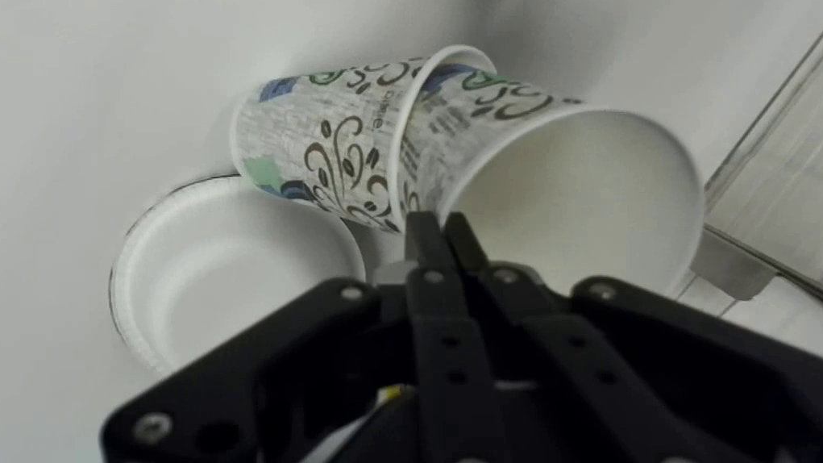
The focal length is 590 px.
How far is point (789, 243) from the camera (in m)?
0.350
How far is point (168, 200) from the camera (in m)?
0.335
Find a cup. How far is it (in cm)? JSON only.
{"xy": [604, 206], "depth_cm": 20.7}
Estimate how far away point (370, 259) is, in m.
0.381
